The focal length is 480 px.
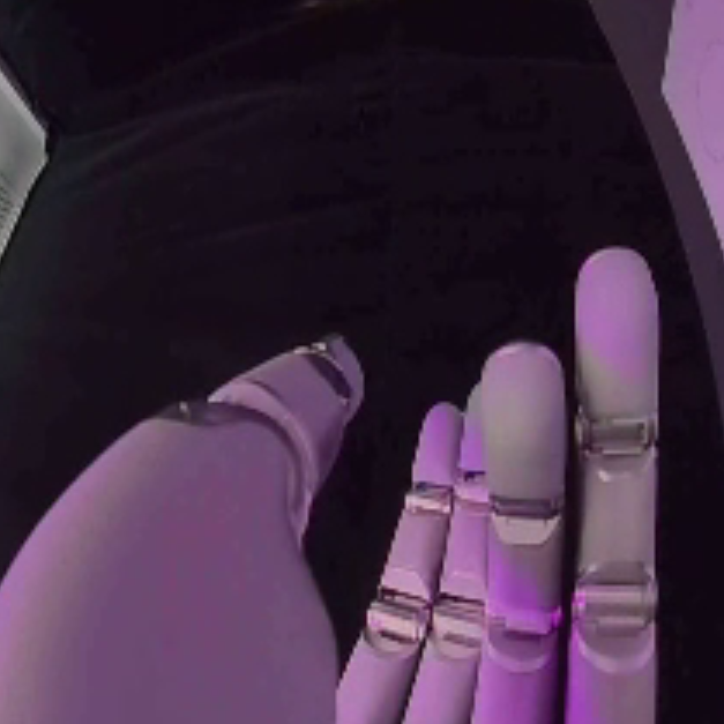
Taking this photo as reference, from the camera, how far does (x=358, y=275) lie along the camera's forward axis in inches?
32.58

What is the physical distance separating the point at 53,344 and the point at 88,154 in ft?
1.943

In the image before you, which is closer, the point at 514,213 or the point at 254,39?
the point at 514,213

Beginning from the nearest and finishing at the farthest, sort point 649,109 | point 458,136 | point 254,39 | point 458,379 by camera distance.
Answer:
point 649,109
point 458,379
point 458,136
point 254,39

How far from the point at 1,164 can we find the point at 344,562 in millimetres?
1640

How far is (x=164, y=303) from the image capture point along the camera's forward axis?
0.926 m

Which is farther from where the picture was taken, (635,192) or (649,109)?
(635,192)

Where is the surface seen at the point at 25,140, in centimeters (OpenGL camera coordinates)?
(-115.5, 71.0, -139.0)

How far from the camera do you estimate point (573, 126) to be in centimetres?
86.7

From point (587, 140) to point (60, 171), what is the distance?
4.807 feet

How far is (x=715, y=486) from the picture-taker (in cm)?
54.0

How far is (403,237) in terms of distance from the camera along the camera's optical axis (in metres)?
0.837

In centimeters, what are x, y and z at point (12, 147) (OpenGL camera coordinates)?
(-119.2, 68.8, -135.7)

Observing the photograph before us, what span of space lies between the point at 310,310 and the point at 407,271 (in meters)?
0.173

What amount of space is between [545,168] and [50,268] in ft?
3.953

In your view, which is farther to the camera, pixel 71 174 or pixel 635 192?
pixel 71 174

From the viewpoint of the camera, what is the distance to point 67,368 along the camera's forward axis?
3.093ft

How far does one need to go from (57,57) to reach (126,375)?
3.639 ft

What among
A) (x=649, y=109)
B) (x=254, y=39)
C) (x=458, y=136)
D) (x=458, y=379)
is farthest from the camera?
(x=254, y=39)

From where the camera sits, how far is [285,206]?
0.942 meters

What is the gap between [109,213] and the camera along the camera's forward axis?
1124 mm

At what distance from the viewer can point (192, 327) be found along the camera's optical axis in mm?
878

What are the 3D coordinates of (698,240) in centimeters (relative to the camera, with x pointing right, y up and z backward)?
(26.2, 8.8, -32.5)
